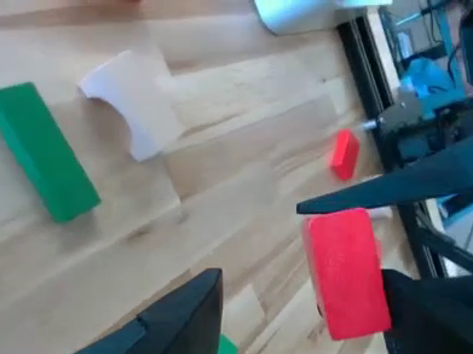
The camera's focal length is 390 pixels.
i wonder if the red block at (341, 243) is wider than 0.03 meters No.
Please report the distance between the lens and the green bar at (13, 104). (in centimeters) Somewhere near 20.5 centimeters.
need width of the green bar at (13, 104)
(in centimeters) Around 2.7 centimeters across.
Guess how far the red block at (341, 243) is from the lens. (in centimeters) Looks like 10.6 centimeters.
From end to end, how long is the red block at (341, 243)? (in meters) 0.033 meters, roughly.
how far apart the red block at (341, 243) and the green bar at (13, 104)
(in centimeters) About 19.6 centimeters.
